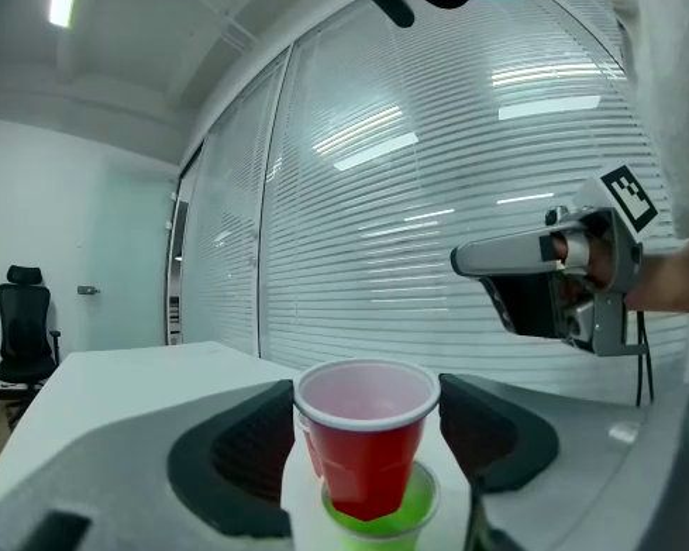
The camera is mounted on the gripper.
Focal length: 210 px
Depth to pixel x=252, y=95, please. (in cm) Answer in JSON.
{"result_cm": 87.8}

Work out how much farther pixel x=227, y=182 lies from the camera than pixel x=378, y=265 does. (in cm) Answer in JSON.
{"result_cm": 41.9}

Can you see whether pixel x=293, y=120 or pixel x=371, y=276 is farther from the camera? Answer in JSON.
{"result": "pixel x=293, y=120"}

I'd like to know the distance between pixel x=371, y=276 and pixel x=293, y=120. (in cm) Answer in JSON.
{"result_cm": 63.9}

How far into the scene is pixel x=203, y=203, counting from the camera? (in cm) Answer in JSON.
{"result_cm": 105.3}

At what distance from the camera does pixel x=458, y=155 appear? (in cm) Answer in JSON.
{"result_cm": 36.8}

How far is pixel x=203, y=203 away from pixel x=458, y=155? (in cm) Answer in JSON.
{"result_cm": 123.5}

